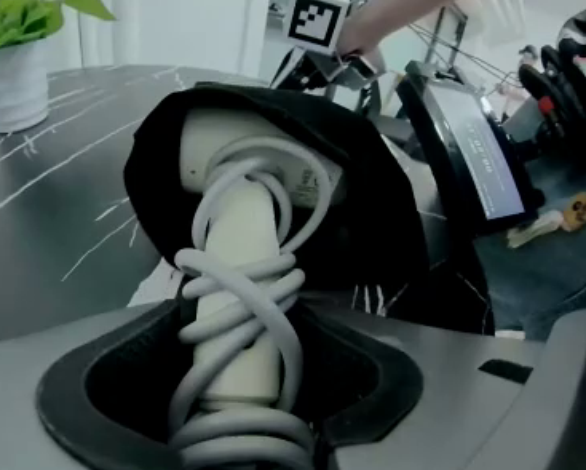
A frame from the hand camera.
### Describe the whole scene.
A pale hair dryer with a grey cord coiled around its handle sits at the mouth of a black bag, seen from a gripper-mounted camera. The bag is on a dark table with white veins, and a green plant in a white pot stands at the upper left. Behind it are a black-and-white square marker, part of someone's arm and a screen in a dark frame.

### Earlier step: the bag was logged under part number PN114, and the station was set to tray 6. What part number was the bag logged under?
PN114

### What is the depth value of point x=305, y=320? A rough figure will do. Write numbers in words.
Ten centimetres

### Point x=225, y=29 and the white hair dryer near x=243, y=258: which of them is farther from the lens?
Point x=225, y=29

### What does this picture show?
It shows a close view of a cream-coloured hair dryer with a grey cord wound around it, in an open black bag on a dark marble-patterned table.

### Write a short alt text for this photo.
A pale hair dryer with its cord wrapped around the handle, resting in a black bag.

